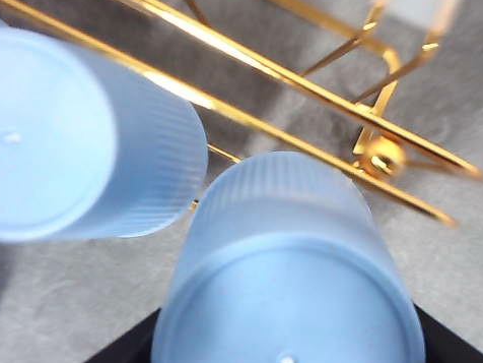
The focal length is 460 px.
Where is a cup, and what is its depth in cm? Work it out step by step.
Position in the image: (288, 348)
Endpoints: (165, 305), (412, 305)
Apparent size = 412 − 165 = 247 px
Actual size ≈ 4.9 cm
Depth = focal length × actual size ÷ apparent size = 460 × 4.9 ÷ 247 = 9.1 cm
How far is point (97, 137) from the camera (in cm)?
12.2
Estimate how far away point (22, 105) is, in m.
0.119
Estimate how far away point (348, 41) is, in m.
0.255
